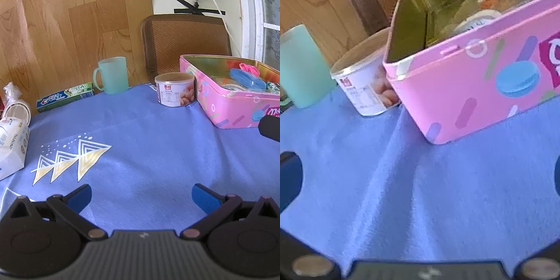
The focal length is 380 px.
(1) Say whether the mint cup located at 295,67 is located less than 100 cm from the camera that shot this.
Solution: yes
(2) Say whether the white can located at 365,88 is located less than 70 cm from the camera that shot this.
Solution: yes
(3) Say whether the spot at 377,89 is located less than 20 cm from the camera that shot this.
Solution: no
(4) Say whether the spot at 502,63 is located less than 50 cm from the camera that shot this.
Solution: yes
(5) Say whether the spot at 532,187 is located less than 40 cm from the camera that shot this.
Solution: yes
(6) Say whether the spot at 510,187 is located less than 40 cm from the camera that shot this.
Solution: yes
